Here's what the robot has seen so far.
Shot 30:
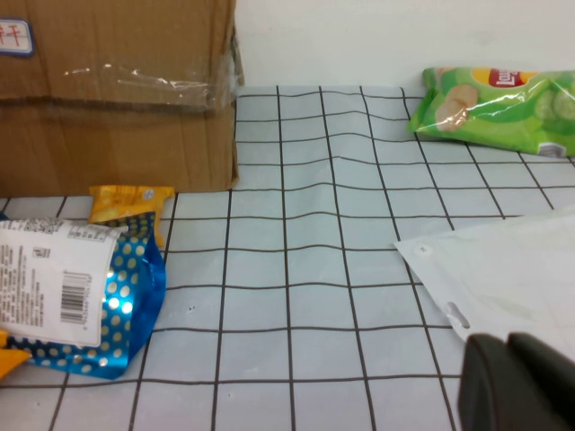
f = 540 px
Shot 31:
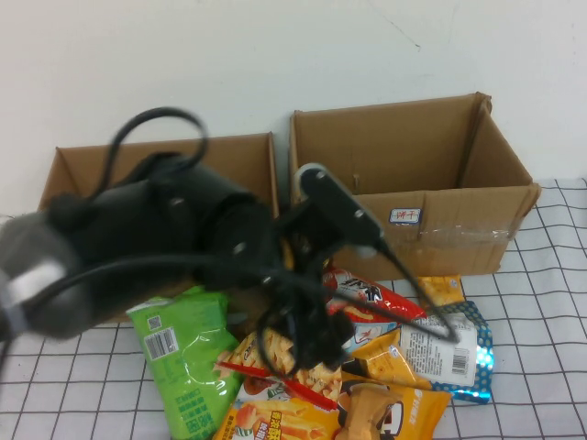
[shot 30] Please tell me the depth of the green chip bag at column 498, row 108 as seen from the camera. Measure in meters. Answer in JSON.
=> {"answer_m": 0.548}
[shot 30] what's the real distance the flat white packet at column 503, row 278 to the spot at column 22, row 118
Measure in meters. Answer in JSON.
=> {"answer_m": 0.395}
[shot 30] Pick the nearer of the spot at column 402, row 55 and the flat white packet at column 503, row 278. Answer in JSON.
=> {"answer": "flat white packet at column 503, row 278"}
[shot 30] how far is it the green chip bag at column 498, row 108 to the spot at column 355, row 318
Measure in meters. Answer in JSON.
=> {"answer_m": 0.286}
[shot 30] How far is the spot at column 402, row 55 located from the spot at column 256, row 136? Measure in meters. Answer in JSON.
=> {"answer_m": 0.194}
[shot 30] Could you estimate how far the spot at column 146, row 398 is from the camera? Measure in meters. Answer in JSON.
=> {"answer_m": 0.346}
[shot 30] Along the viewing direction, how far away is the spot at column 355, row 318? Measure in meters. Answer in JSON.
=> {"answer_m": 0.402}
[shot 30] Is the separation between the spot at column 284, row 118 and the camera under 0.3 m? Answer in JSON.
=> {"answer": false}
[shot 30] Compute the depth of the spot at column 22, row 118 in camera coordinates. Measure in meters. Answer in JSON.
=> {"answer_m": 0.418}
